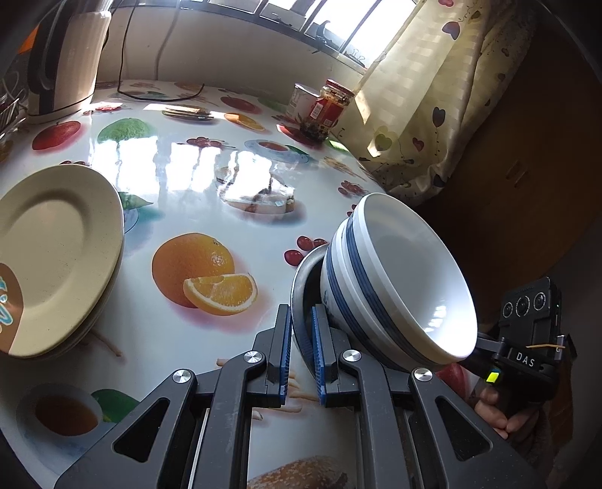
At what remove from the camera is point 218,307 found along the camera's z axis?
0.491 feet

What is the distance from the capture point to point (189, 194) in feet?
0.650

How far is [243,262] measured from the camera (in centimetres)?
18.3

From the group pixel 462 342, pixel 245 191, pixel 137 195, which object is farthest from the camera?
pixel 245 191

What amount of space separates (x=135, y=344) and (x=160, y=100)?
1.321 ft

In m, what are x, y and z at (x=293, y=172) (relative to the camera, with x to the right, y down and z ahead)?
(-0.008, -0.112, 0.313)

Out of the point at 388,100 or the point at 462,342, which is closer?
the point at 462,342

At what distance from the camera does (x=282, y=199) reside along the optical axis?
0.856 ft

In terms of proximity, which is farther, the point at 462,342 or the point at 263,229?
the point at 263,229

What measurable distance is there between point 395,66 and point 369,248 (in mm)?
668

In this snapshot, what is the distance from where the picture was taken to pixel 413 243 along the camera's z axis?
0.516 ft

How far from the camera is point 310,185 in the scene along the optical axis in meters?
0.312

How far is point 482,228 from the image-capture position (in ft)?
2.544

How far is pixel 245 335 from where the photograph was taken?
0.481 ft

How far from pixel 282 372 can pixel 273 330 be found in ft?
0.080

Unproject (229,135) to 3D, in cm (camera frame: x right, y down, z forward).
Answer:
(-10.4, -17.5, 30.4)

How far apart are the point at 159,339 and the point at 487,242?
3.685ft

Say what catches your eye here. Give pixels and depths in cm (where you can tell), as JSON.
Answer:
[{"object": "metal bowl", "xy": [301, 286]}, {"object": "curtain", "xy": [432, 94], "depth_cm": 49.1}, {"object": "electric kettle", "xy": [64, 60]}, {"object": "glossy fruit-print cloth", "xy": [210, 180], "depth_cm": 22.3}, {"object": "red-labelled jar", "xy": [333, 105], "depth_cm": 38.6}]
